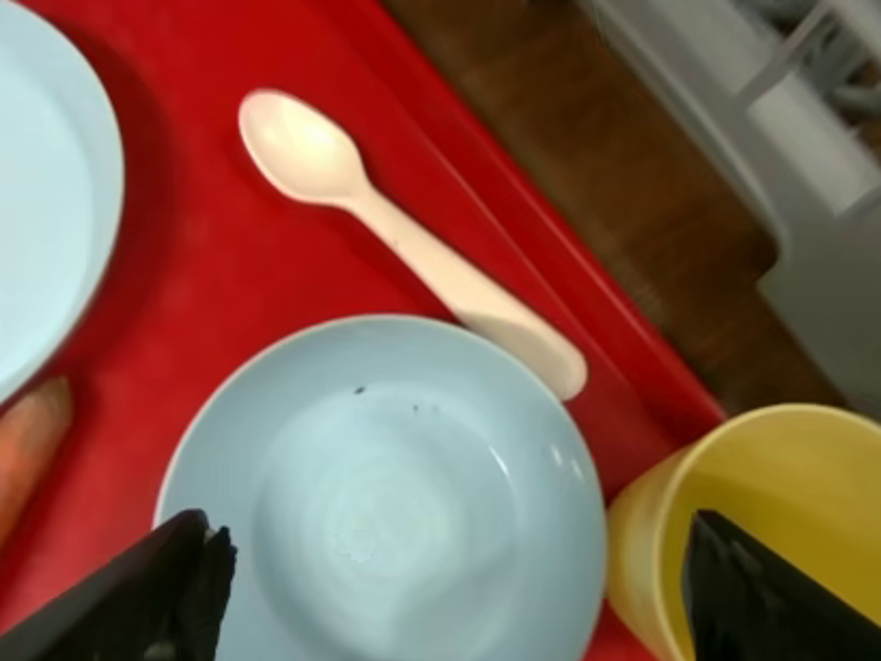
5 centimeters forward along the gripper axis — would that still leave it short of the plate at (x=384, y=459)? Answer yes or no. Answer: yes
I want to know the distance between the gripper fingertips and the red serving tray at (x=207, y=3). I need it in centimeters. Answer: 26.4 centimeters
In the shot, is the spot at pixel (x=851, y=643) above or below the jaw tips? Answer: below
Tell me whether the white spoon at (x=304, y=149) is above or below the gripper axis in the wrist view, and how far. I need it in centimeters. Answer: up: 0.8 centimeters
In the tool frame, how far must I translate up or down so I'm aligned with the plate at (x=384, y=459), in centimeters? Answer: down: 7.8 centimeters
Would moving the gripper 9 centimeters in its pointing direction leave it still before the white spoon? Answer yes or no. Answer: yes
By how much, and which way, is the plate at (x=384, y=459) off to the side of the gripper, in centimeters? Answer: left: 2.3 centimeters
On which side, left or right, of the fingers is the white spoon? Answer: left
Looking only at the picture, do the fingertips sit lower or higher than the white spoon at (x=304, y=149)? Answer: lower
